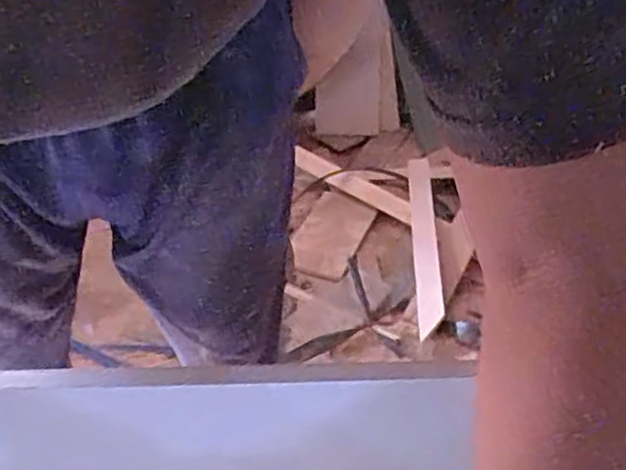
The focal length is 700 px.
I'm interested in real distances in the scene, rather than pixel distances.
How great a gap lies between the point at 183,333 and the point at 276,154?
20.7cm

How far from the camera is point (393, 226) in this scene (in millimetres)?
1523

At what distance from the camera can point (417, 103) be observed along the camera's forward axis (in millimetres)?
1833

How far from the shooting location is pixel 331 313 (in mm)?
1376

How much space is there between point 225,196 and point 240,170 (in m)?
0.028

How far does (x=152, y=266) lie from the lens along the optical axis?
650 millimetres

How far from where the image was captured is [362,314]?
4.471 feet

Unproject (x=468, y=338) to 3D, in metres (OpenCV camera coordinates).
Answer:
(0.290, 0.193, 1.301)

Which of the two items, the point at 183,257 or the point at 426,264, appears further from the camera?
the point at 426,264

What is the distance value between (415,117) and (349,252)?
0.511 meters

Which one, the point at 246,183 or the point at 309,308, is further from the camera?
the point at 309,308

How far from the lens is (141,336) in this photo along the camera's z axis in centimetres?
128.7

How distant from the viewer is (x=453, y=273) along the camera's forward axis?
1426 mm

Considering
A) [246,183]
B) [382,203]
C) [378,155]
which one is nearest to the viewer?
[246,183]

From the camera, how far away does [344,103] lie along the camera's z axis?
1.936 m

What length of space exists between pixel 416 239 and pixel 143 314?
1.950 ft

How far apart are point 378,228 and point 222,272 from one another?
2.936 ft

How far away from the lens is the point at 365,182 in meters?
1.623

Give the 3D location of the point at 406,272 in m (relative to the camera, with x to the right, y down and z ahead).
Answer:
(0.194, 0.078, 1.451)

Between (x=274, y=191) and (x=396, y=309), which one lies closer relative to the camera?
(x=274, y=191)

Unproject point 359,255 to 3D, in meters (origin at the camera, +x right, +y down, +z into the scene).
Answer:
(0.100, 0.043, 1.490)

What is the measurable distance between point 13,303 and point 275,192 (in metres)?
0.265

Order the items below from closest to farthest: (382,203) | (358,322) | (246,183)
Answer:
(246,183) → (358,322) → (382,203)
